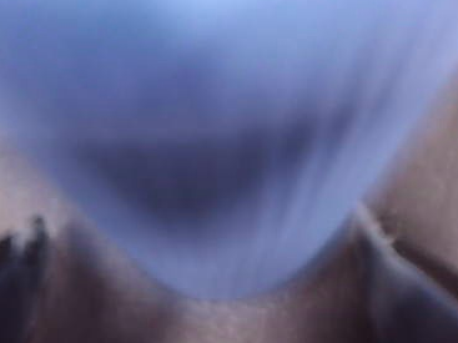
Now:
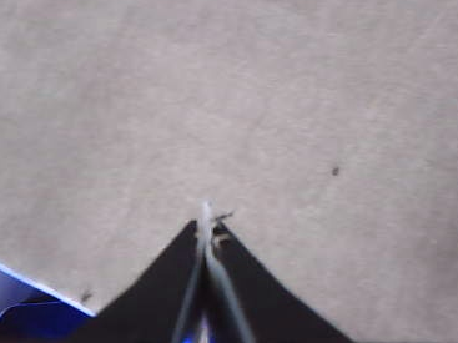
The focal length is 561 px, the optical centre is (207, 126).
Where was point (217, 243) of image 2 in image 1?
on the gripper
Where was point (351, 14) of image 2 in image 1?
out of view
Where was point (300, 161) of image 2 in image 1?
out of view
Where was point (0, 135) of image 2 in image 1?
out of view
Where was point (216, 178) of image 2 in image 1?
out of view
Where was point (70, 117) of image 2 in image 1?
out of view
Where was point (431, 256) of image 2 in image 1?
out of view
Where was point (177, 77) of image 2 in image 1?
out of view
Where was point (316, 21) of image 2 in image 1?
out of view
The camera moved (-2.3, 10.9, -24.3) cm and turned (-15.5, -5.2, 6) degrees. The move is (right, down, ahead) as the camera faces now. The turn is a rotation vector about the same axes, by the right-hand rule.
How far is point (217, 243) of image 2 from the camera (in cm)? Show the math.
Same point in image 1: it moves with the camera, so can't triangulate
Estimated depth ~ 11.6 cm
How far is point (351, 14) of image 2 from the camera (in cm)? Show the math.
Same point in image 1: out of view, so can't triangulate
Estimated depth ~ 35.9 cm
